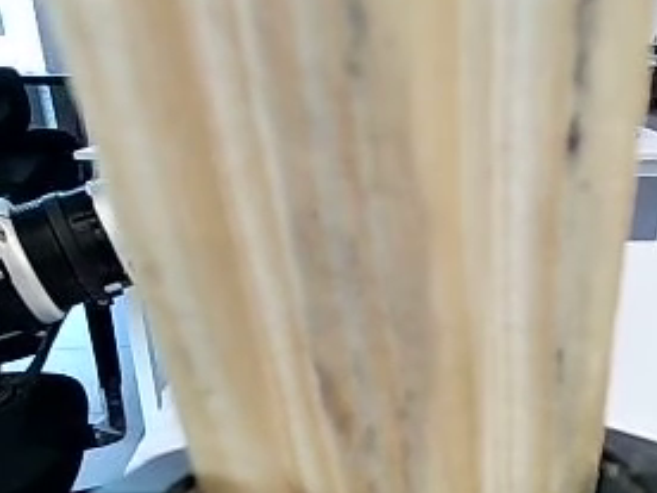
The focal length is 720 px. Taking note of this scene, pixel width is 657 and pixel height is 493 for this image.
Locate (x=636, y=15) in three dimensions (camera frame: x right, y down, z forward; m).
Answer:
(0.027, -0.020, 0.064)

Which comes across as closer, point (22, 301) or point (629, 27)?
point (629, 27)

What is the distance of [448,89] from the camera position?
0.063m

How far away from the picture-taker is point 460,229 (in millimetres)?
65

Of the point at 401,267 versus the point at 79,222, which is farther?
the point at 79,222

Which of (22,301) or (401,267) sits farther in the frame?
(22,301)

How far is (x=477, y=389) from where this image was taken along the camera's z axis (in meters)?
0.068

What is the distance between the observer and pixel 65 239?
39.5 cm

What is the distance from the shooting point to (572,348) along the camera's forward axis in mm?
69

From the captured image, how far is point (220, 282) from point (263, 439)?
0.016 m

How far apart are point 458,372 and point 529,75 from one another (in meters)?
0.027

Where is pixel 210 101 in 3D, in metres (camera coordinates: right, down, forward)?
(-0.010, -0.012, 0.066)

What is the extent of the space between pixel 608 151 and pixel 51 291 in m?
0.370

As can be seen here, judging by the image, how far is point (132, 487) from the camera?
0.246 ft

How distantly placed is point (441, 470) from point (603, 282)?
2.5 cm

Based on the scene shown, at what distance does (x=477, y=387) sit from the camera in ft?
0.222

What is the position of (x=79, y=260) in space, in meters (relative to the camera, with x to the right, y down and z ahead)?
(-0.125, 0.010, 0.396)

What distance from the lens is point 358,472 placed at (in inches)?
2.77

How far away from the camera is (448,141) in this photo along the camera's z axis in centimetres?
6.4

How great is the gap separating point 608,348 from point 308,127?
0.121 feet
